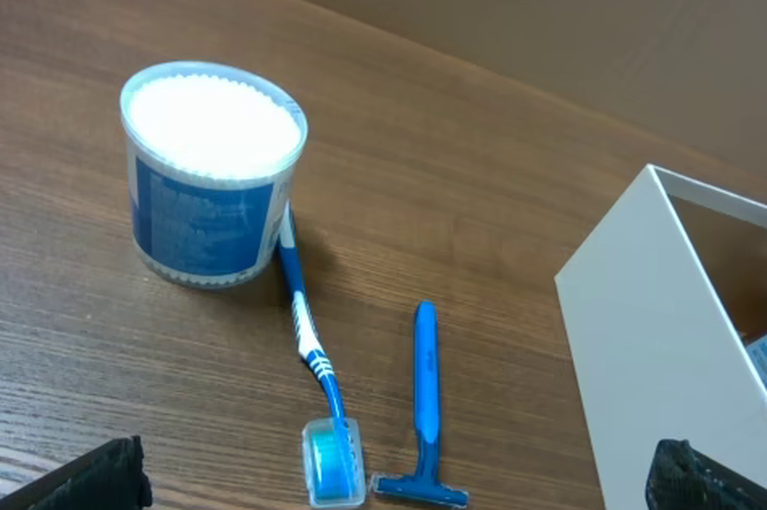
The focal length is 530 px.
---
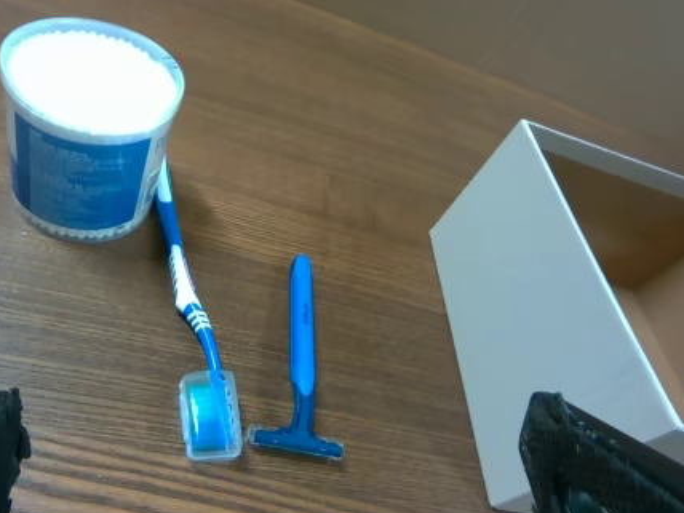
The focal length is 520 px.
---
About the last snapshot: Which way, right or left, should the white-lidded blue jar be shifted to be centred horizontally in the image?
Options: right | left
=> right
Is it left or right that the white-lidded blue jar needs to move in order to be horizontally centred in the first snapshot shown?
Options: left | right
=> right
